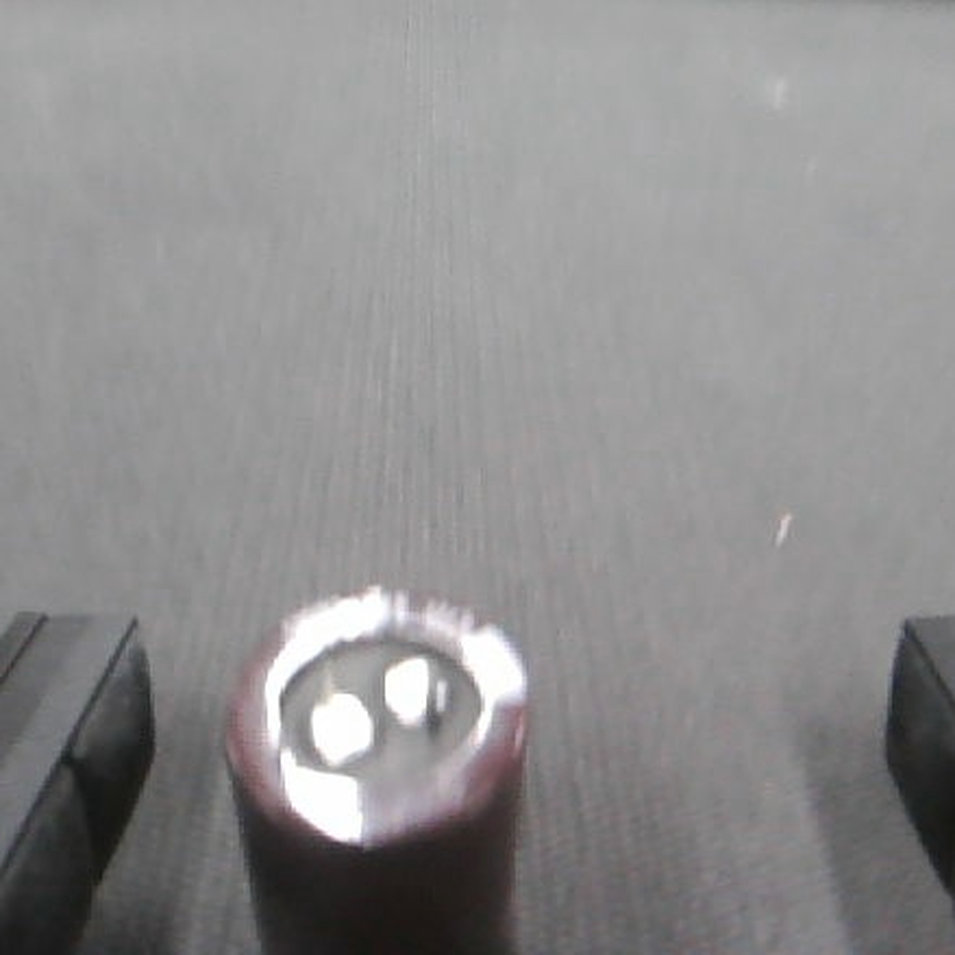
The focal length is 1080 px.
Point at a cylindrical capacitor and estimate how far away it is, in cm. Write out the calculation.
Location: (379, 710)
Edges: (231, 772), (521, 772)
Size in the image = 521 − 231 = 290 px
True size ≈ 2.5 cm
Depth = focal length × true size / size in the image = 1080 × 2.5 / 290 = 9.3 cm
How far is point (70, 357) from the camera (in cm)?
21.7
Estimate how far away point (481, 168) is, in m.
0.326
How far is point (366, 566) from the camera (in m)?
0.181
